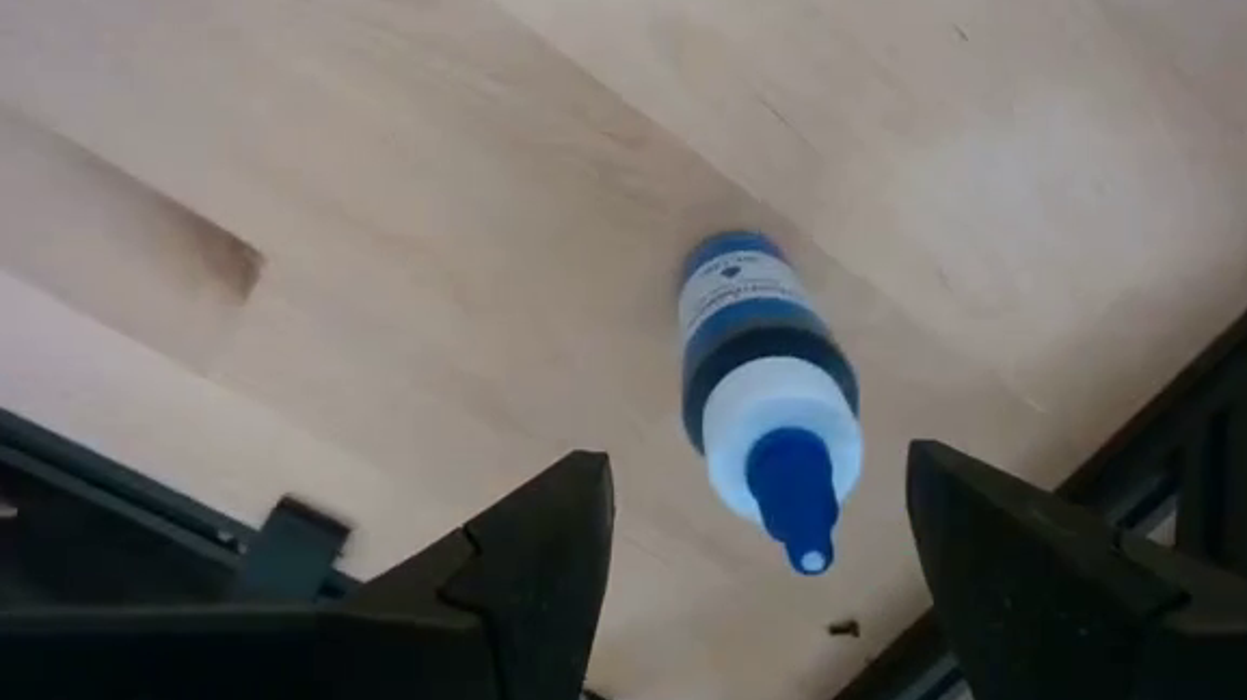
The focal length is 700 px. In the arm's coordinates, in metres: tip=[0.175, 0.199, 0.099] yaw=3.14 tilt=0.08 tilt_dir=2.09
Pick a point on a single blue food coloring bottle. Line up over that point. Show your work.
Single blue food coloring bottle: pixel (761, 387)
Spot straight below the gripper: (757, 438)
Error right in the picture ≈ 0.002 m
Error up in the picture ≈ 0.003 m
Picture right, in the arm's axes = (cos(yaw), sin(yaw)) = (cos(3.14), sin(3.14)) = (-1.000, 0.002)
Picture up, in the arm's axes = (-sin(yaw), cos(yaw)) = (-0.002, -1.000)
Move = error right × picture right + error up × picture up = 0.002 × (-1.000, 0.002) + 0.003 × (-0.002, -1.000) = (-0.002, -0.003) m
Target = tip + move = (0.175, 0.199) + (-0.002, -0.003) = (0.173, 0.196) m
Distance to move = √((-0.002)² + (-0.003)²) = 0.004 m
Lined up to begin with (within 0.02 m)? 0.004 < 0.02, so yes
